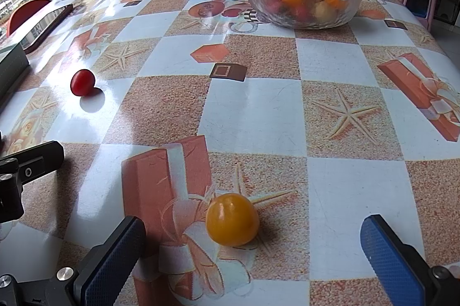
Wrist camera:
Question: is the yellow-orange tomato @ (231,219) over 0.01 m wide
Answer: yep

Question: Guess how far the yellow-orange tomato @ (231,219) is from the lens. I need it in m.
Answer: 0.098 m

